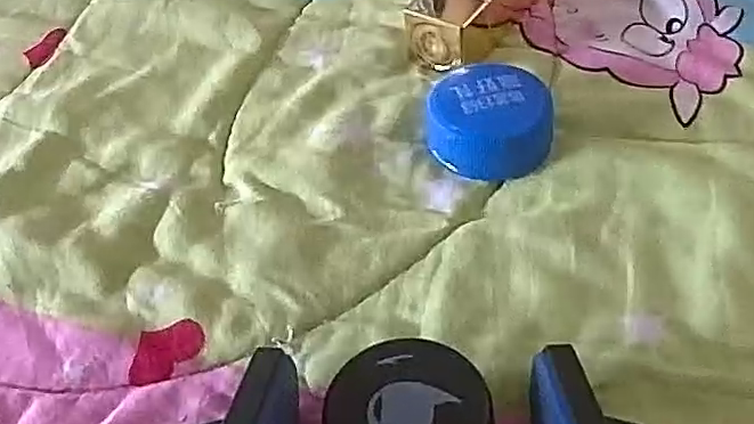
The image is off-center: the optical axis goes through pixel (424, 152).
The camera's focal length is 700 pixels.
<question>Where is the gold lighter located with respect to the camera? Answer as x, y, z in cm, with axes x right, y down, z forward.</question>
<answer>(1.1, -4.5, 17.9)</answer>
